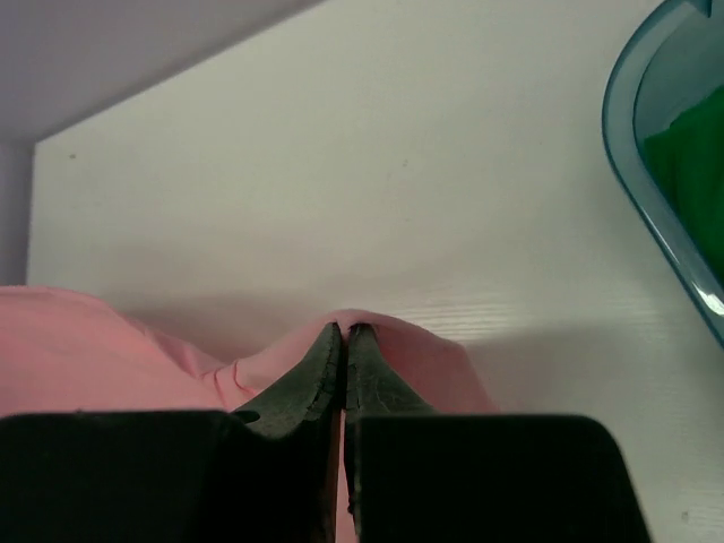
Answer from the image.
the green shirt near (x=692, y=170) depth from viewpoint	0.243 m
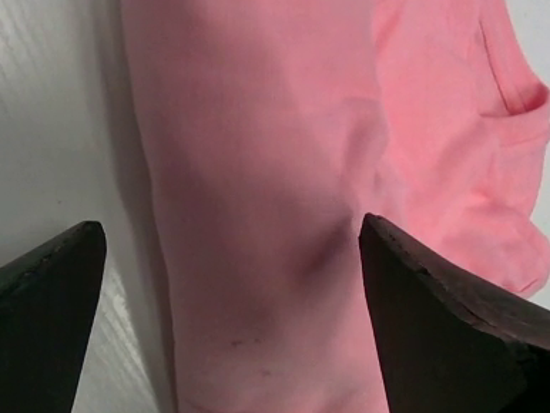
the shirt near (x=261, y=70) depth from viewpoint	0.144 m
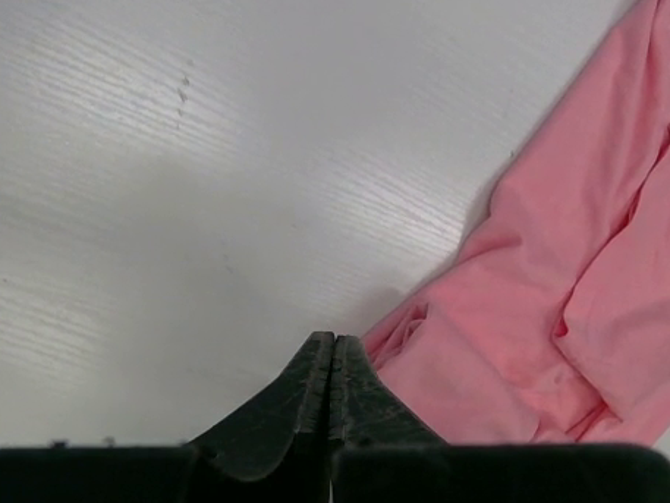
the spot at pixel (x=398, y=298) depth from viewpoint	0.319 m
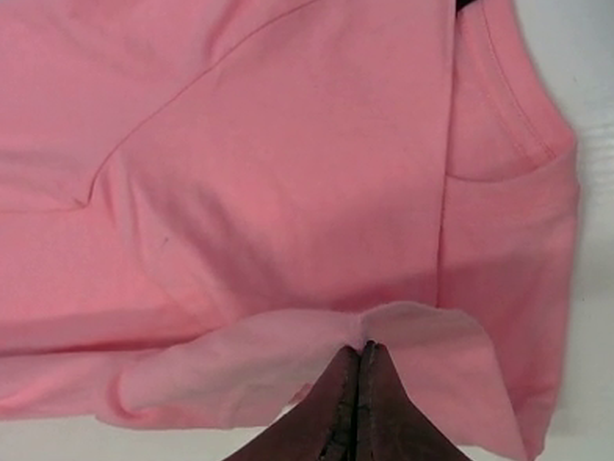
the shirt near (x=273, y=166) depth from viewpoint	0.297 m
